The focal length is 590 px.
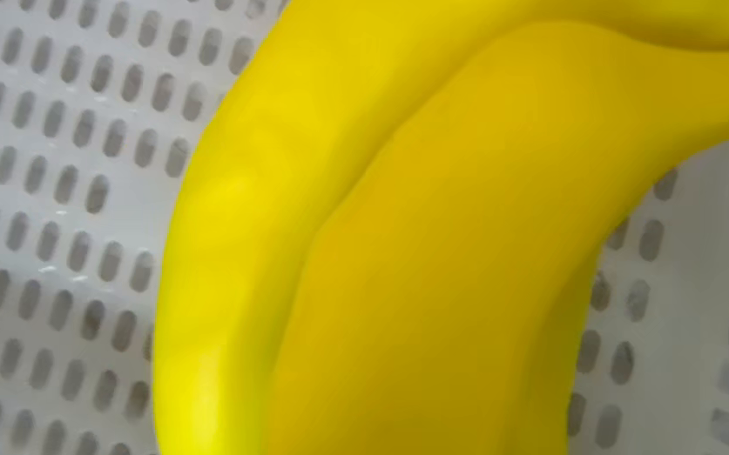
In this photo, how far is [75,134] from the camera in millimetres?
168

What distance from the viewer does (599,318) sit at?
0.155 metres

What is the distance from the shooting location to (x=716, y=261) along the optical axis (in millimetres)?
152

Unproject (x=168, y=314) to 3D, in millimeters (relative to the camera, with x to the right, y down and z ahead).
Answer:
(-36, 14, 110)

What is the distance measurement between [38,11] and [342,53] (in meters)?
0.117

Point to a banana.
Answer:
(462,210)

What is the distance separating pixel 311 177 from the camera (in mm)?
102

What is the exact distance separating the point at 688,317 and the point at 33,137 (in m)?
0.186

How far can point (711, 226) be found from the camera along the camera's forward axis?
0.498 ft

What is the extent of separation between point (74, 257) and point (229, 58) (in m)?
0.068

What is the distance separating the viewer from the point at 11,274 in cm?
17.0

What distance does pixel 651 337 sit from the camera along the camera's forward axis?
0.503 ft

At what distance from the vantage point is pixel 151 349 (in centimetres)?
16.5

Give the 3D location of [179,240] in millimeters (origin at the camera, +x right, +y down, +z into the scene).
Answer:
(-34, 2, 110)

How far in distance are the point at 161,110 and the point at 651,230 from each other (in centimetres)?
13.8
